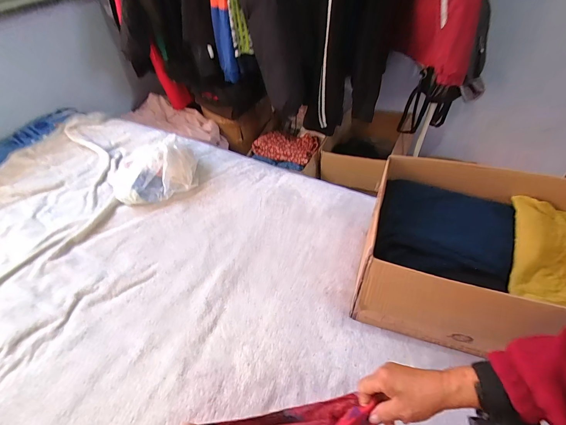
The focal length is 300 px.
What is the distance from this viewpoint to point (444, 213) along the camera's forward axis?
58.9cm

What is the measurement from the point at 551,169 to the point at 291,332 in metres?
1.584

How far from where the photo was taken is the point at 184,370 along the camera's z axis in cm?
59.2

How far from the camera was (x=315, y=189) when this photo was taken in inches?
35.47

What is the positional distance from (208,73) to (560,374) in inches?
49.75

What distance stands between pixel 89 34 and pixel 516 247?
5.270ft

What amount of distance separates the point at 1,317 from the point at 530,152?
2015 millimetres

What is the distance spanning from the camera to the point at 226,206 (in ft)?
2.870

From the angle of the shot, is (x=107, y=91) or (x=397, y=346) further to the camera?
(x=107, y=91)

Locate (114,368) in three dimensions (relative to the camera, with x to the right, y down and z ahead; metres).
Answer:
(-0.339, 0.314, 0.605)

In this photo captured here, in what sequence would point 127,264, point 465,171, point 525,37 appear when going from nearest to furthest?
1. point 465,171
2. point 127,264
3. point 525,37

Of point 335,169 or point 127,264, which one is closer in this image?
point 127,264

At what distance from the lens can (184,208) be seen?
2.873 ft

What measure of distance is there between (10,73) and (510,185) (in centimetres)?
167.7

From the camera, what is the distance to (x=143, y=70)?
4.172 feet

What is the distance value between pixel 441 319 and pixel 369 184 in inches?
33.81

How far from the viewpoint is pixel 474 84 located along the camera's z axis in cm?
108.6

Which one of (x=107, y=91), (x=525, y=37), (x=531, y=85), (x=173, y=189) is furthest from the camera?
(x=107, y=91)

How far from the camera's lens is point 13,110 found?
122.8 centimetres

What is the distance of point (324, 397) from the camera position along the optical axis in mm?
556

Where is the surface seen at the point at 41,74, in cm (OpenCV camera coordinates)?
(-97.8, -55.9, 121.6)

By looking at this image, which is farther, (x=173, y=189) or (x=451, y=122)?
(x=451, y=122)

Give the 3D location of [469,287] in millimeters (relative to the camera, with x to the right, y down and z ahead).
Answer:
(263, 105, 423)
